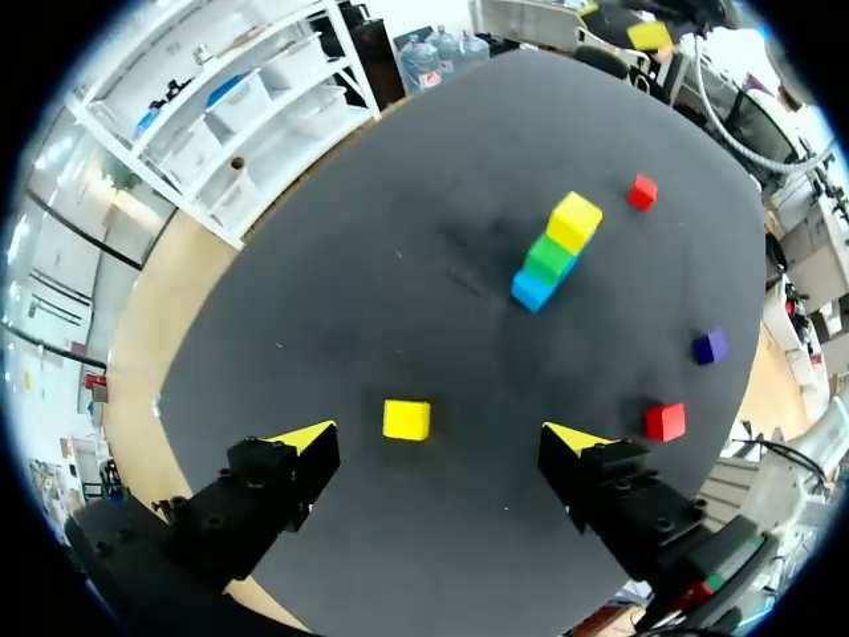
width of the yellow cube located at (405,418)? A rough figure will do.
4 cm
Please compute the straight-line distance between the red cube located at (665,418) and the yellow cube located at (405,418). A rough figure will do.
23 cm
